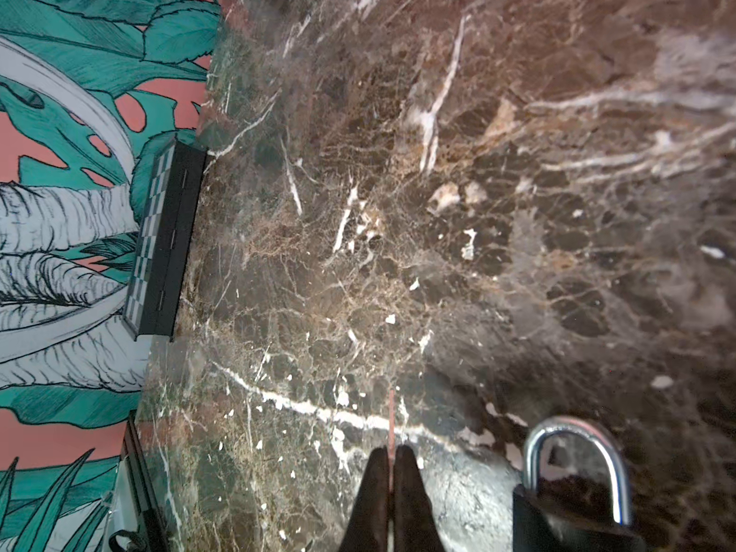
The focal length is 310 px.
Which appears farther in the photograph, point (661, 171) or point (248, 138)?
point (248, 138)

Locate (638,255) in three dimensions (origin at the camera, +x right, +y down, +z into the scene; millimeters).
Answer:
(79, -6, 86)

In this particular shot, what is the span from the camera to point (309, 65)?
10.18 inches

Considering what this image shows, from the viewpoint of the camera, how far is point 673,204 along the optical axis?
8.2cm

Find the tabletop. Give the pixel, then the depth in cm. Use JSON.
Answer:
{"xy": [475, 239], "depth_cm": 12.5}

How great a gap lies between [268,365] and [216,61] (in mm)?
458

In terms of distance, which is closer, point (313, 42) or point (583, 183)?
point (583, 183)

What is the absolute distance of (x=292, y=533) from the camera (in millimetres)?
179

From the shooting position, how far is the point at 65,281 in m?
0.468

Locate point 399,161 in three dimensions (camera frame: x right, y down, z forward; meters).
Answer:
(0.017, -0.056, 0.165)

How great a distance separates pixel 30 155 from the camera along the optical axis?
43.2 centimetres

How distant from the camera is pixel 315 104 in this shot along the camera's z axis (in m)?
0.242

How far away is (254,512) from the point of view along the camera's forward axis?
0.696 ft

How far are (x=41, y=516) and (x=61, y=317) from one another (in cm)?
28.3

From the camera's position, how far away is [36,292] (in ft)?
1.479

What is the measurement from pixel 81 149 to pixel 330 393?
1.716ft

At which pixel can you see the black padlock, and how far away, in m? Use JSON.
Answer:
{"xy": [562, 528], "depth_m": 0.077}

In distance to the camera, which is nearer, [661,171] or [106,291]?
[661,171]

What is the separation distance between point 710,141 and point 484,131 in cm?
7.1
